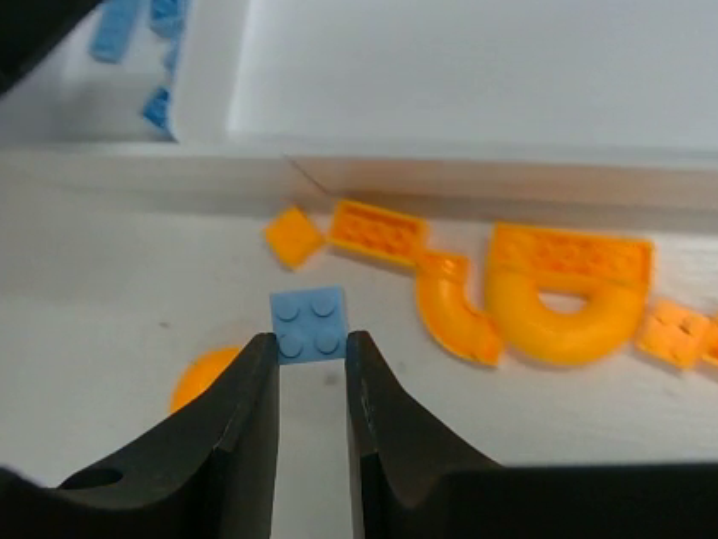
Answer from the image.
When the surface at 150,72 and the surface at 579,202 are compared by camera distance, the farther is the surface at 150,72.
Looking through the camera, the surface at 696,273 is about 20 centimetres away.
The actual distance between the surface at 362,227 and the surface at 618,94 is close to 9 centimetres.
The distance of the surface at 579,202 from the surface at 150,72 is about 18 centimetres.
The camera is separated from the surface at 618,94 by 22 centimetres.
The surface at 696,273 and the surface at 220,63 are 18 centimetres apart.
